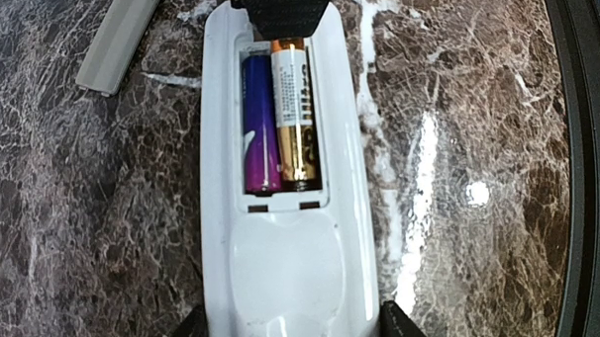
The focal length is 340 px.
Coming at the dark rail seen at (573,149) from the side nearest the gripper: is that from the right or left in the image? Left.
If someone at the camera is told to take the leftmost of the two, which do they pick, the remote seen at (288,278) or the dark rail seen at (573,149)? The remote.
